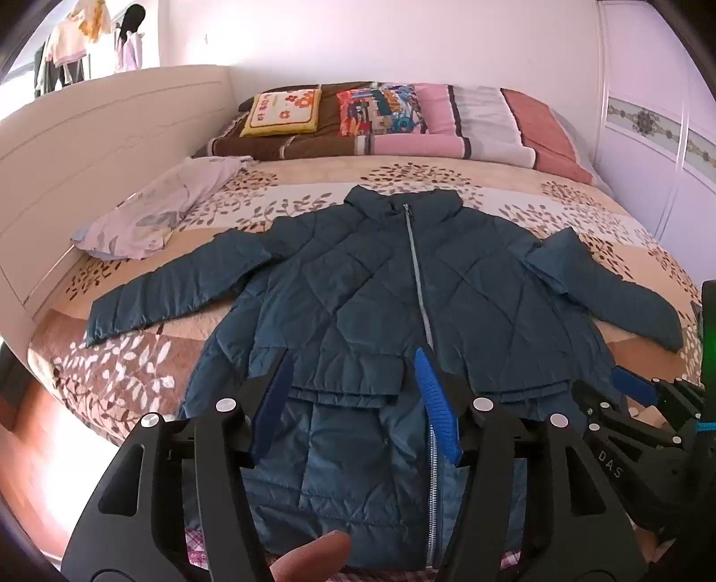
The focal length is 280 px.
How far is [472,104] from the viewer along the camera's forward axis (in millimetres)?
1047

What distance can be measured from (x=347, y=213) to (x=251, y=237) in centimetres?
18.9

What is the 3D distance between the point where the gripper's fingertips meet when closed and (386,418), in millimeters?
152

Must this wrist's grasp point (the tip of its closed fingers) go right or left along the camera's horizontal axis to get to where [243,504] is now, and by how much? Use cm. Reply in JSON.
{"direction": "left", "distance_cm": 2.6}

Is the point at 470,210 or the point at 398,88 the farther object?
the point at 398,88

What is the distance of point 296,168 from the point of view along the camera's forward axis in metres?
0.898

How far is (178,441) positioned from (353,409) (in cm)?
21.3

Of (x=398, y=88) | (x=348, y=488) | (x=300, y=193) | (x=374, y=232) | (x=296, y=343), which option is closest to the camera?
(x=348, y=488)

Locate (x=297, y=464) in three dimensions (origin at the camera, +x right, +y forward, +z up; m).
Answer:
(-0.052, 0.208, -0.161)

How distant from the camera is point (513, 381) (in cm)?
25.5

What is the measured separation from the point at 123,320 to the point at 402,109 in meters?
1.197

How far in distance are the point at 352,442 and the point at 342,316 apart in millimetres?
149

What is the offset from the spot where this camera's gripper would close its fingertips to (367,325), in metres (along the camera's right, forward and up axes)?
(0.015, 0.188, -0.009)

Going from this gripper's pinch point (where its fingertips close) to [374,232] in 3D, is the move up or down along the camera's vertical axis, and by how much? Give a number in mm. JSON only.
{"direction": "up", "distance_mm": 128}

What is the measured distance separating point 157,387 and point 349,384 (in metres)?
0.259

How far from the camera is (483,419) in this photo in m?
0.069

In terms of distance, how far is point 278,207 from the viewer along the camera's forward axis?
65.4cm

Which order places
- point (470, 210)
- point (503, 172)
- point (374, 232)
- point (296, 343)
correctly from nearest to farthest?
point (296, 343) → point (374, 232) → point (470, 210) → point (503, 172)

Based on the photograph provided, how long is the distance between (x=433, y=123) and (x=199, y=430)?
1273mm

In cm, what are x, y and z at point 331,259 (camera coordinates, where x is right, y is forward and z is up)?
(-3.4, 39.8, 4.0)

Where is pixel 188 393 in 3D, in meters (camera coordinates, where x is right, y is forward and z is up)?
(-0.178, 0.238, -0.114)

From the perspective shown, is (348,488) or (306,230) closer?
(348,488)

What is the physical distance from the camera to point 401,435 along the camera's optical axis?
0.235 meters

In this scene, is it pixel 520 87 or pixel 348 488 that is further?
pixel 520 87

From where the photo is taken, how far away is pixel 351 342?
299 millimetres

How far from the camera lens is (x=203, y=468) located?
4.9cm

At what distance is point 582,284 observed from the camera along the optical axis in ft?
1.070
